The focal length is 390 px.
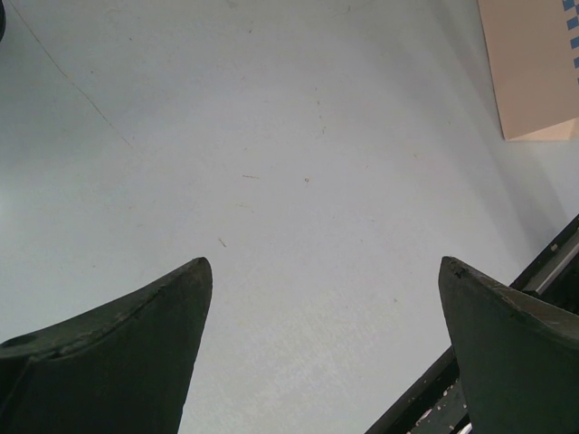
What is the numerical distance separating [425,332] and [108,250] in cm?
33.0

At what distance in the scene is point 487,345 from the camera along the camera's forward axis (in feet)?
0.33

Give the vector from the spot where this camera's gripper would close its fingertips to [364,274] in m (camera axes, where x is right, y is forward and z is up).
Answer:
(0.066, 0.256, -0.042)

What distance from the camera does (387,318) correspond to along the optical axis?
0.41 metres

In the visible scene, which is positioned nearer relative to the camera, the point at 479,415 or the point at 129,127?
the point at 479,415

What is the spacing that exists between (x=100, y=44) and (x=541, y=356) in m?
0.38

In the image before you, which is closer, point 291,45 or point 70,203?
point 70,203

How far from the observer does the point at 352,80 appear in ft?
1.41

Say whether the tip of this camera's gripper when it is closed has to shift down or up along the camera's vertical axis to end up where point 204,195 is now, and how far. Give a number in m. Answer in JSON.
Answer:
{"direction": "up", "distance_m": 0.037}

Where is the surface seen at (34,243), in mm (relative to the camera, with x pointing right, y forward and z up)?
(-189, 309, -20)

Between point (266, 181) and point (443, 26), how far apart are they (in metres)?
0.33

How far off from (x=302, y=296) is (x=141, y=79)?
244 mm

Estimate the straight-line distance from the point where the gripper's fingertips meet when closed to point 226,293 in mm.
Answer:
222

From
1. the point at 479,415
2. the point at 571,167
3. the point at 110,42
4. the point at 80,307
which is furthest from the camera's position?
the point at 571,167

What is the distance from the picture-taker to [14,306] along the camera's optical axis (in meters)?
0.30

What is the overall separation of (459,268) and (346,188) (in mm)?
291

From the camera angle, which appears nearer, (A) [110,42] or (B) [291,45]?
(A) [110,42]

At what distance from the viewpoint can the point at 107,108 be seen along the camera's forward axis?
339mm

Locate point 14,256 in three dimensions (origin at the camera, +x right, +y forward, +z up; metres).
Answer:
(-0.201, 0.304, -0.029)

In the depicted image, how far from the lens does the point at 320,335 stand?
1.246ft

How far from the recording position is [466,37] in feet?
1.66

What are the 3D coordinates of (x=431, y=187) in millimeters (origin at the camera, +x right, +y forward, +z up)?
(170, 451, 35)

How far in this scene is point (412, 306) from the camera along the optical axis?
422mm

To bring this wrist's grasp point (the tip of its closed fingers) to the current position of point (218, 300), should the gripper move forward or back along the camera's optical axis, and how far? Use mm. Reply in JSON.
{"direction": "forward", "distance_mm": 202}

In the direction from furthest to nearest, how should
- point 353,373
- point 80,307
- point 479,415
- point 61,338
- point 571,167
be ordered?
point 571,167 → point 353,373 → point 80,307 → point 479,415 → point 61,338

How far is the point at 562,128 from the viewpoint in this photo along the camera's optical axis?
1.536 feet

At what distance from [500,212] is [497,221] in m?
0.01
